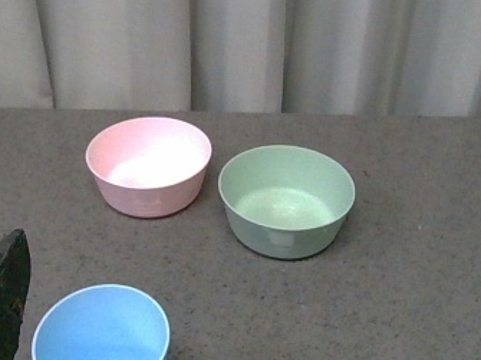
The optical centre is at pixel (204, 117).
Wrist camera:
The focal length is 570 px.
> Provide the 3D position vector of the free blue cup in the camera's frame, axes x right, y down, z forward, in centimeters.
(-6.8, 14.8, 37.1)
